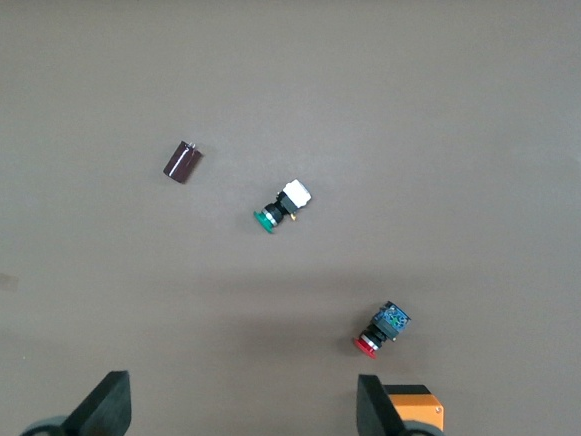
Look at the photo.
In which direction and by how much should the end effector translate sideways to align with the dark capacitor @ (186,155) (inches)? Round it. left: 4 inches
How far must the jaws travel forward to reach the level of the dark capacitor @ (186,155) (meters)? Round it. around 0.38 meters
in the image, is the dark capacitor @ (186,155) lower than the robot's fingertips no
